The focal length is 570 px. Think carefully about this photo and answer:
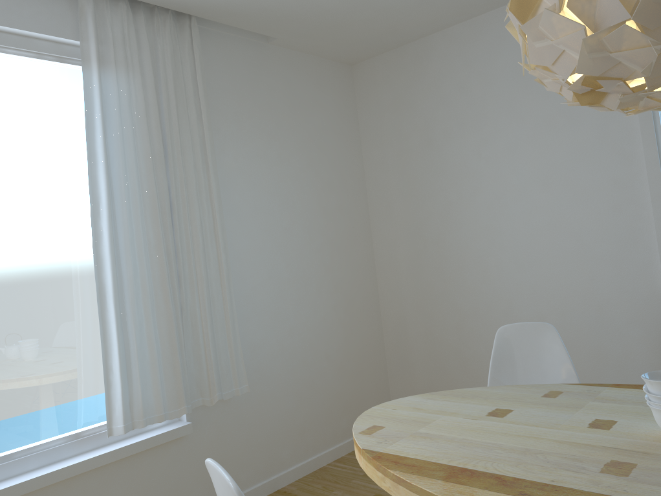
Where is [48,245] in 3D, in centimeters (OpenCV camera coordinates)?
(-129, -1, 263)

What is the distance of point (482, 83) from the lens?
3.57 meters

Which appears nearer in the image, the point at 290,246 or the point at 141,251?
the point at 141,251

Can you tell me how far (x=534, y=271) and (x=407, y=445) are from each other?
2.02 m

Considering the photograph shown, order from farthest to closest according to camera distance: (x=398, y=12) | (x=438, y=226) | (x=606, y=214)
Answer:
(x=438, y=226), (x=398, y=12), (x=606, y=214)

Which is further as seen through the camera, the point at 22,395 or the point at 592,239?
the point at 592,239

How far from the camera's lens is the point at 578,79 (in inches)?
54.6

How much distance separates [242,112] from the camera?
3.42m

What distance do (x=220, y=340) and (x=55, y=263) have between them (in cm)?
91

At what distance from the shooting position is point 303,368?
11.9 feet

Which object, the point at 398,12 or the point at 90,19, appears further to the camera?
the point at 398,12

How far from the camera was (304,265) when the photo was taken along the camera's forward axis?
3.71 m

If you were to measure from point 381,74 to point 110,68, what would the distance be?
6.58 ft

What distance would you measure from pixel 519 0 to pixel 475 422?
4.19ft

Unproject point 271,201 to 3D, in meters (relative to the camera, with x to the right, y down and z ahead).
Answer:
(-0.36, -0.29, 3.54)

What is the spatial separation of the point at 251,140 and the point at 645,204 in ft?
7.32

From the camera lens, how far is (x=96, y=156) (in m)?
2.69

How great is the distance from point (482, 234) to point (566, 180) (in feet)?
2.02

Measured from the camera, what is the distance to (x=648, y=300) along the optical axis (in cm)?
305

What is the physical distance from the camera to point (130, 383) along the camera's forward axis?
2707 mm

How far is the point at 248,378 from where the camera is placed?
330 cm

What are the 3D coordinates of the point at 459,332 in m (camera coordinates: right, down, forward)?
(0.85, 0.55, 3.82)

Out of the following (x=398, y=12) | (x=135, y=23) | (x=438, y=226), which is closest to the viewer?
(x=135, y=23)
